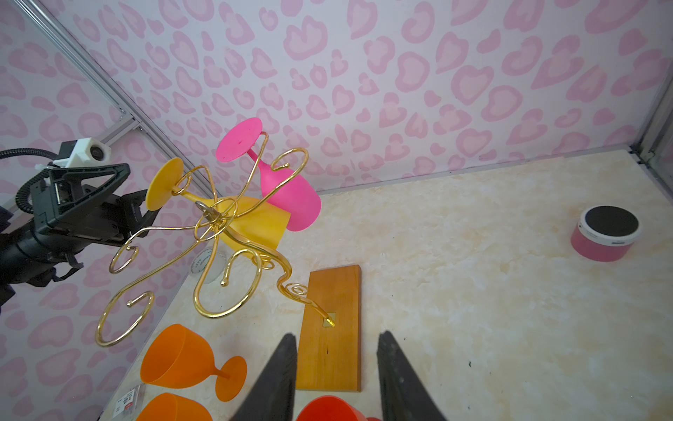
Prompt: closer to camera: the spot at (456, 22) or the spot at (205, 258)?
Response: the spot at (456, 22)

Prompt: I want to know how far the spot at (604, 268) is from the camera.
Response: approximately 14.0 in

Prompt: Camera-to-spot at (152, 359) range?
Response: approximately 15.4 in

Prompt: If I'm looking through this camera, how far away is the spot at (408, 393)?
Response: approximately 2.5 in

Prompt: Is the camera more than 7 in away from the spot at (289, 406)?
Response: nope

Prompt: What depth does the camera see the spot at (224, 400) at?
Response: approximately 18.2 in

